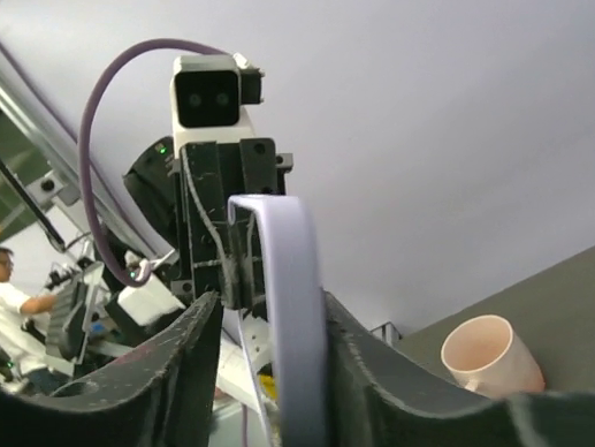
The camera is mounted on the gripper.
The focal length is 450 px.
Operator: Could you check which is nearer to the camera, the spot at (x=474, y=35) or the spot at (x=137, y=179)?
[a] the spot at (x=137, y=179) [b] the spot at (x=474, y=35)
Robot: [a] the spot at (x=137, y=179)
Operator: What distance is the spot at (x=576, y=330) from the camera at?
[a] 282 mm [b] 565 mm
Robot: [b] 565 mm
Operator: So how far away from us is the spot at (x=508, y=363) in this picture?
[a] 341 mm [b] 489 mm
Robot: [b] 489 mm
Operator: Between the spot at (x=426, y=31) and the spot at (x=474, y=35), how far is it?
[a] 64 mm [b] 96 mm [c] 43 mm [d] 29 mm
Robot: [a] 64 mm
Operator: Is the spot at (x=569, y=116) more distant from the camera than 1000 mm?
[a] No [b] Yes
Robot: [a] No
Operator: From this vantage point, how far off is the spot at (x=426, y=31)?
[a] 1314 mm [b] 635 mm [c] 2718 mm [d] 307 mm
Robot: [b] 635 mm
